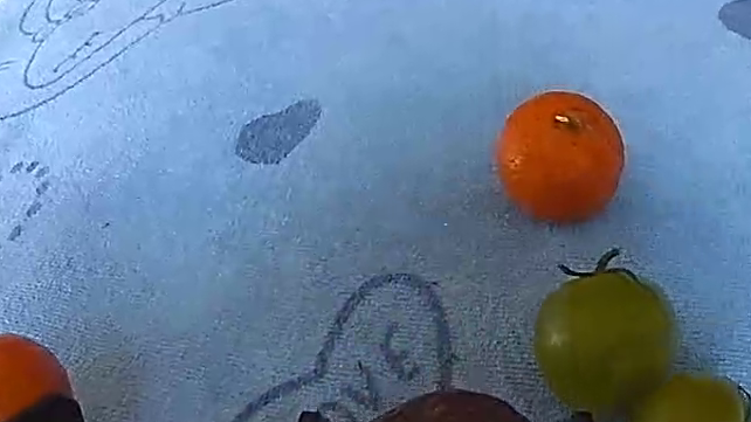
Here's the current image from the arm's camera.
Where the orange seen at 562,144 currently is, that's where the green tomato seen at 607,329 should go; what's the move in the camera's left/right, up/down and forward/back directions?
Left by 0.003 metres, up by 0.049 metres, forward by 0.041 metres.
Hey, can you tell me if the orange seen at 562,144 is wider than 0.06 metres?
Nope.
